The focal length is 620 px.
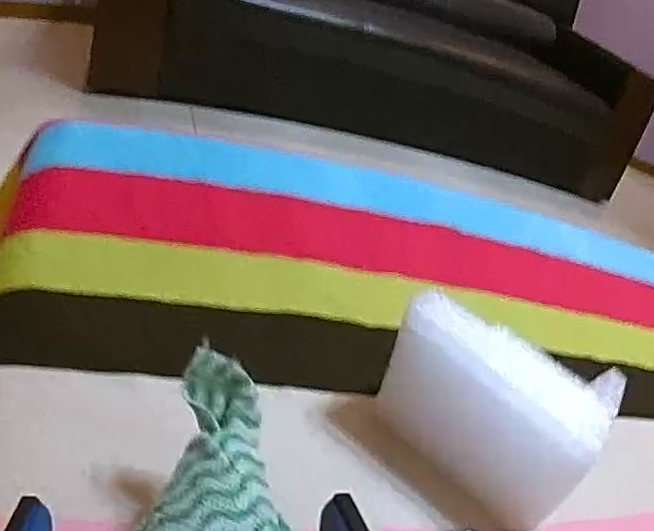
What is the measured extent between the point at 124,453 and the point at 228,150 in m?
0.242

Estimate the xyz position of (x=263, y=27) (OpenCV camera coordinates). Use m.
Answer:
(-0.139, -0.625, 1.528)

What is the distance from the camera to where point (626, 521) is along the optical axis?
0.239 meters

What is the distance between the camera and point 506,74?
1780 millimetres

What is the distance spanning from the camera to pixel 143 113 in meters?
1.512

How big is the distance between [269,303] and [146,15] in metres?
1.400

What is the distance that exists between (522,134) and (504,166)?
0.127 meters

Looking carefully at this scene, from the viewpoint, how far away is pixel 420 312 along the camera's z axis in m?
0.213

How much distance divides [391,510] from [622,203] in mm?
2548

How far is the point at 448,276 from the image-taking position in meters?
0.345

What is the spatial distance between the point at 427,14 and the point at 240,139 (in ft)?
3.050

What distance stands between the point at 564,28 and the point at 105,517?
8.286 feet

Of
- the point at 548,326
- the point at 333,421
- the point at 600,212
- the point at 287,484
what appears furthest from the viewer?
the point at 600,212

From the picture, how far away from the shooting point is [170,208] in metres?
0.306

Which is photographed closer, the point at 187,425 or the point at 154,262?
the point at 187,425

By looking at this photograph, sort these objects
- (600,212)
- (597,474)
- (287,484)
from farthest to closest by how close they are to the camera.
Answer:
(600,212) → (597,474) → (287,484)

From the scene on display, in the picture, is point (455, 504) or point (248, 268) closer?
point (455, 504)

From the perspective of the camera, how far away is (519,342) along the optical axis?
21.7 cm

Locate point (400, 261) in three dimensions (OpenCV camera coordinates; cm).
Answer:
(4.0, -0.3, 33.8)

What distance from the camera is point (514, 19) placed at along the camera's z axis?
214.0cm

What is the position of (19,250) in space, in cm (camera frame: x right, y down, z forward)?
(-13.3, -0.9, 24.6)

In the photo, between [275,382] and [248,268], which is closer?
[275,382]

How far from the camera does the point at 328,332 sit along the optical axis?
0.875 ft
